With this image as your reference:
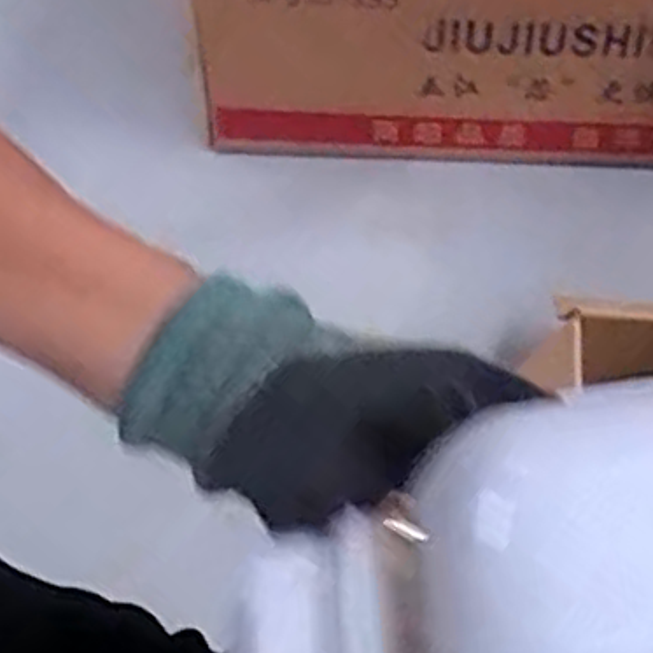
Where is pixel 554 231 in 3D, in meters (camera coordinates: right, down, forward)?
(0.253, -0.105, 1.140)

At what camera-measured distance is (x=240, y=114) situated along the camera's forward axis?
3.733 feet

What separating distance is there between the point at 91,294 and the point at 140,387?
0.112 ft

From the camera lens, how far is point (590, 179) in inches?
44.44

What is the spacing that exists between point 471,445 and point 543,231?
90.4 cm

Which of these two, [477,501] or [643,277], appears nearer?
[477,501]

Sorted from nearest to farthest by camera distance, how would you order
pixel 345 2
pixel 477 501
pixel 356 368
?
pixel 477 501 → pixel 356 368 → pixel 345 2

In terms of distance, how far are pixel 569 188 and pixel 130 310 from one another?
34.53 inches

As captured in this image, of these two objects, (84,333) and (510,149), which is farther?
(510,149)

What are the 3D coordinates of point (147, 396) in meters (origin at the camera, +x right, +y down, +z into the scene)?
(-0.054, 0.021, 0.330)

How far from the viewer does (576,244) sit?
114.2cm

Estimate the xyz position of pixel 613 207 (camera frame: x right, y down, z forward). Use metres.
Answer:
(0.319, -0.133, 1.132)

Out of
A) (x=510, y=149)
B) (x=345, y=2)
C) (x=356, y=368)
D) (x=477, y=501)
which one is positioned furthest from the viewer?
(x=510, y=149)

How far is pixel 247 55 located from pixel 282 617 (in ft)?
2.904

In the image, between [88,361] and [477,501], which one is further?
[88,361]

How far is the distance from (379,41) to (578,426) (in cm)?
83.0

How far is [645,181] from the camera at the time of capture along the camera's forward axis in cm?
112.2

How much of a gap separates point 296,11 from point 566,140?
0.319 meters

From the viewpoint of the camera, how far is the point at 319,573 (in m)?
0.259

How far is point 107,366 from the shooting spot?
0.336 metres

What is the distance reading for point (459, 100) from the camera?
106.9 centimetres

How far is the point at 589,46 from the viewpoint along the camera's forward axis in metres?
1.011

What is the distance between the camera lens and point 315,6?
3.299 feet
